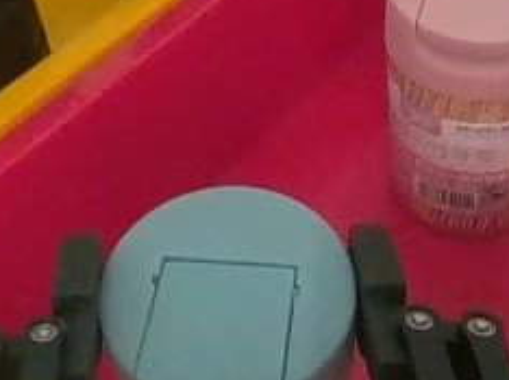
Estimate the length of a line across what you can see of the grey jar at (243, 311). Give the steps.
Physical size: about 4.5 cm
Edge pixels: (101, 311), (355, 311)
Size in the image = 355 - 101 = 254 px
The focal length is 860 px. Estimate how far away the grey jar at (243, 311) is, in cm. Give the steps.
Depth = focal length * physical size / size in the image = 860 * 4.5 / 254 = 15.2 cm
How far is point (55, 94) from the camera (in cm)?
22.6
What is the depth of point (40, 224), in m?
0.225
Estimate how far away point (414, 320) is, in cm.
14.3
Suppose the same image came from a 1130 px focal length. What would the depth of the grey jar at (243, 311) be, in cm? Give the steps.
Depth = focal length * physical size / size in the image = 1130 * 4.5 / 254 = 20.0 cm
